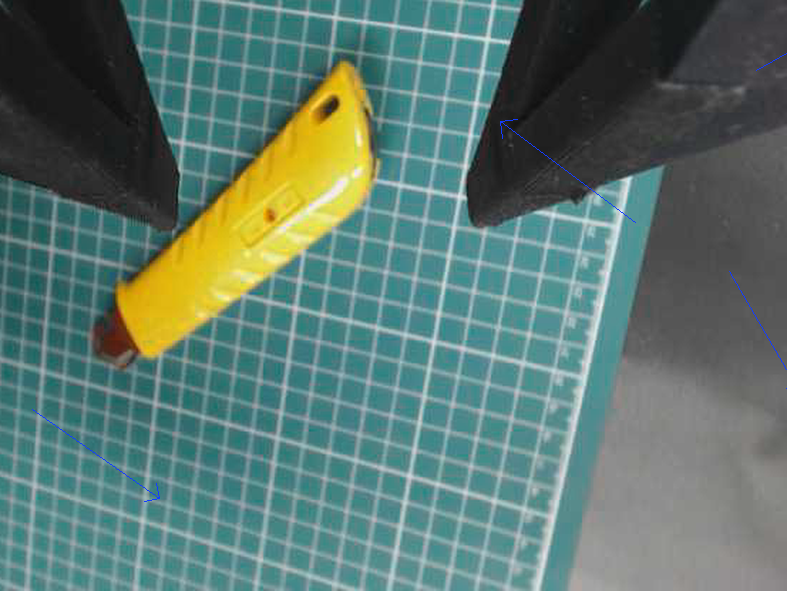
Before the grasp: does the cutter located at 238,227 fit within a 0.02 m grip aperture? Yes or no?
No.

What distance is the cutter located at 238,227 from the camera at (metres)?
0.296 m.

